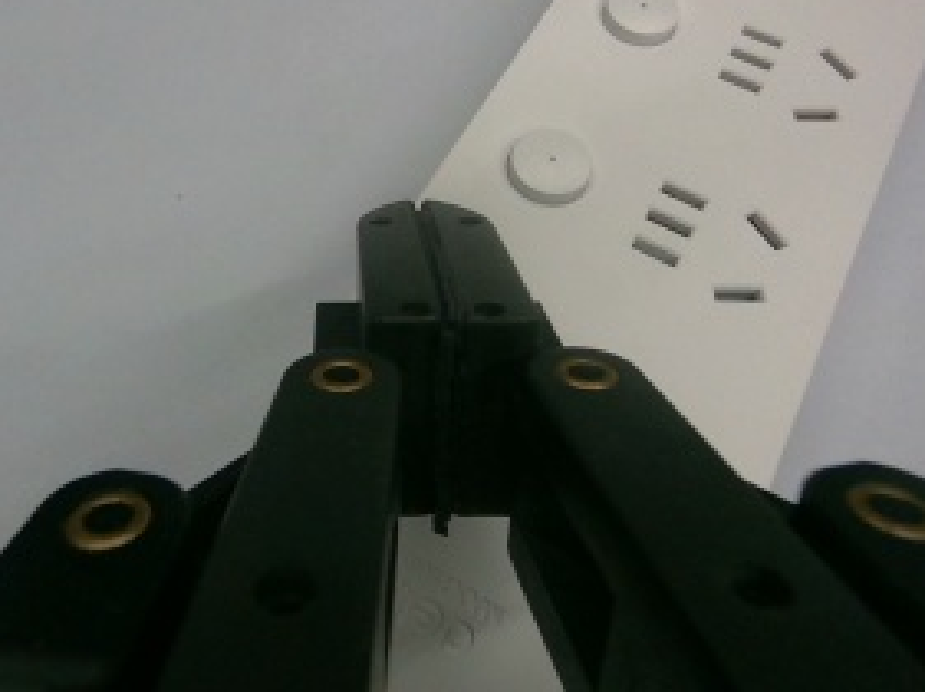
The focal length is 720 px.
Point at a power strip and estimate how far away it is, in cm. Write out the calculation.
Pixel: (689, 149)
Opposite edges: (512, 63), (877, 197)
Span in the image = √((877 - 512)² + (197 - 63)²) = 389 px
Actual span ≈ 6.9 cm
Distance = focal length × actual span / span in the image = 720 × 6.9 / 389 = 12.8 cm
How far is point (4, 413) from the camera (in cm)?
14.1
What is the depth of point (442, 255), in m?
0.096
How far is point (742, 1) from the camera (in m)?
0.146
